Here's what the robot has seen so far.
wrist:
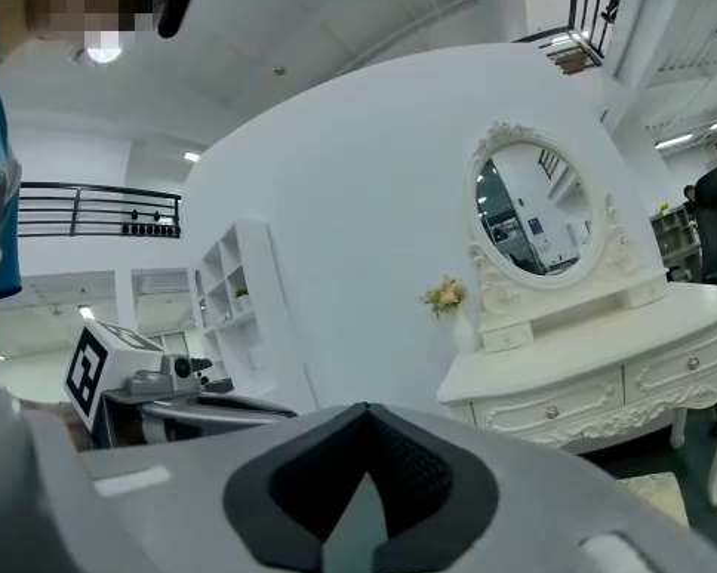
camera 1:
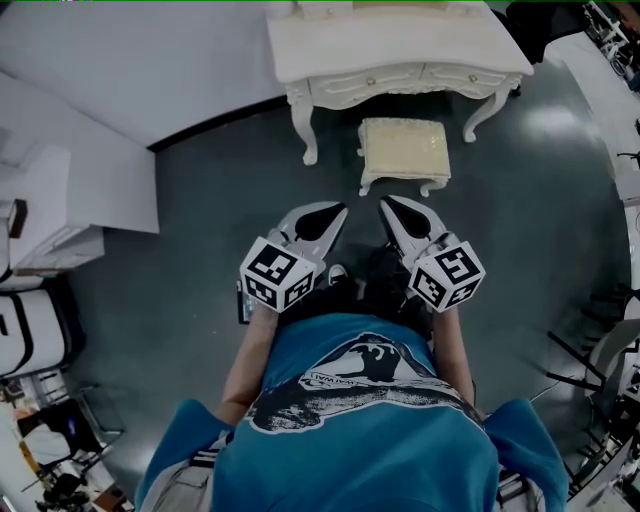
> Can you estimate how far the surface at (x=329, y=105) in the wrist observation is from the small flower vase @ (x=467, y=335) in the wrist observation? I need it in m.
About 1.52 metres apart.
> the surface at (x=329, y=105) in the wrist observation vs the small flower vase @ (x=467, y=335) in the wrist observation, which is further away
Probably the surface at (x=329, y=105) in the wrist observation.
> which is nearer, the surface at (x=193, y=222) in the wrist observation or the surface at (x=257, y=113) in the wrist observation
The surface at (x=193, y=222) in the wrist observation is the nearer one.
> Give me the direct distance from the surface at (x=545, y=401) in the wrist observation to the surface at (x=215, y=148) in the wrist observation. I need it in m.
Straight line: 3.17 metres.
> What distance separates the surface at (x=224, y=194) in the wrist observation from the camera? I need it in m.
I'd say 1.85 metres.
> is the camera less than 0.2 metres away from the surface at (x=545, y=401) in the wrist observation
No
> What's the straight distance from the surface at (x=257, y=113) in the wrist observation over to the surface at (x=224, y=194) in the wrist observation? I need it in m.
~3.58 metres
